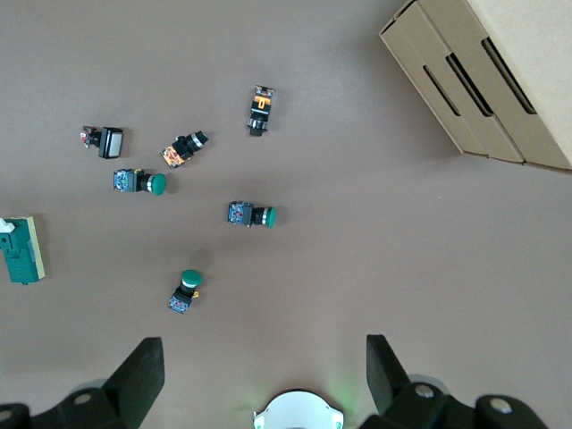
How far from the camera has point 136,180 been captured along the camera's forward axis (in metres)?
0.57

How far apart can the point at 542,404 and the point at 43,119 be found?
3.596 ft

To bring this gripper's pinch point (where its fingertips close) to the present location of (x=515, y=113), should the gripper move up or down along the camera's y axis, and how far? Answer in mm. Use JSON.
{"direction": "up", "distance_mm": 167}

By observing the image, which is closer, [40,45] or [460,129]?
[460,129]

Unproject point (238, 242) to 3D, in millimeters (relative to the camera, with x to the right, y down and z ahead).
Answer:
(-91, 49, 630)

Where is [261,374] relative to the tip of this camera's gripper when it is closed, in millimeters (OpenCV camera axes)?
(-44, 266, 541)

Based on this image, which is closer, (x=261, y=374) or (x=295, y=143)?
(x=295, y=143)

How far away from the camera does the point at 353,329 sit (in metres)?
0.67

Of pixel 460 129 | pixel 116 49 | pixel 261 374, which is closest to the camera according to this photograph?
pixel 460 129

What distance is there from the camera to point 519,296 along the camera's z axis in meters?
0.65

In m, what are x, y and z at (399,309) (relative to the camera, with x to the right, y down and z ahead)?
(0.212, 0.179, 0.659)

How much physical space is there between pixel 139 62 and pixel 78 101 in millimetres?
126

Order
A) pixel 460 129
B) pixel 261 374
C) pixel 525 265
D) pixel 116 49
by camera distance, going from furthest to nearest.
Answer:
pixel 261 374 → pixel 525 265 → pixel 116 49 → pixel 460 129

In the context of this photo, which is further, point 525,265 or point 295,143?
point 525,265

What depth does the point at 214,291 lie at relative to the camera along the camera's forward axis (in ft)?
2.15

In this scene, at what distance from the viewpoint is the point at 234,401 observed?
72.4 centimetres

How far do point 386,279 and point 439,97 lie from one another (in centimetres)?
32.5

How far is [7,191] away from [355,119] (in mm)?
624

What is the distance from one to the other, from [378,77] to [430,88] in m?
0.09

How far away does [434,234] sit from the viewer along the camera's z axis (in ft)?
2.03

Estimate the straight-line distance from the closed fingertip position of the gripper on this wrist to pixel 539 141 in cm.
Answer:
35.9

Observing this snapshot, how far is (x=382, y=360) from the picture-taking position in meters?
0.12

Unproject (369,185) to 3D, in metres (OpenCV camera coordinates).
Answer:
(0.140, -0.053, 0.597)

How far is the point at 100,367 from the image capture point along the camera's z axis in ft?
2.32

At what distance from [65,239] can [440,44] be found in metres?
0.68

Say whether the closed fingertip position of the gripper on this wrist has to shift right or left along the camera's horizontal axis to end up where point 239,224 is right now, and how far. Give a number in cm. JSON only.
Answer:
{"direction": "left", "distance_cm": 7.6}

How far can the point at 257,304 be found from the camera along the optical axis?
0.66 meters
